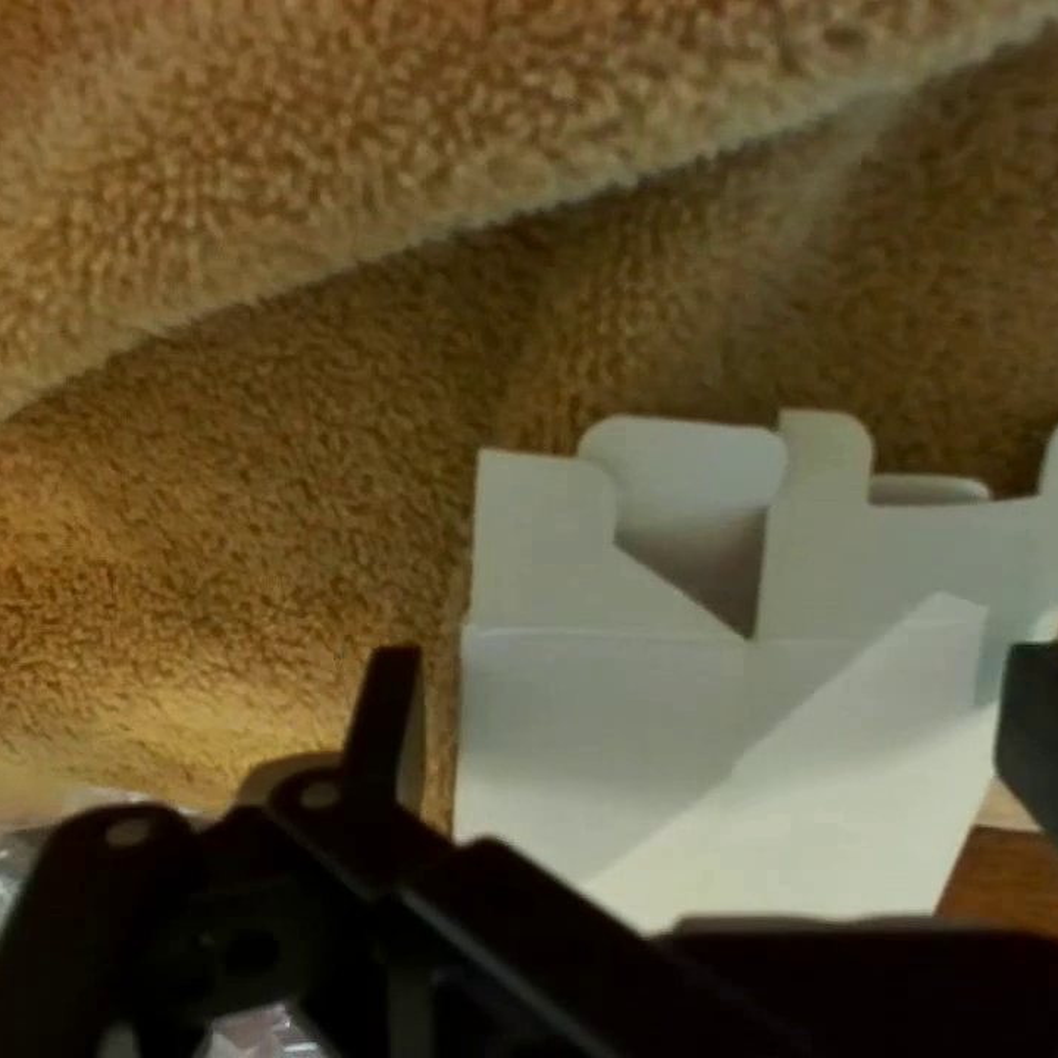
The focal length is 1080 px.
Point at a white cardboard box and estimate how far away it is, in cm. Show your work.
Position in the image: (597, 735)
Edges: (460, 674), (1005, 666)
Span in the image = sqrt((1005 - 460)^2 + (674 - 666)^2) = 545 px
True span ≈ 7.9 cm
Depth = focal length * true span / span in the image = 1080 * 7.9 / 545 = 15.7 cm
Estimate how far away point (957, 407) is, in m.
0.154
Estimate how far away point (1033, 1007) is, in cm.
8.6
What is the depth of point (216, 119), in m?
0.118
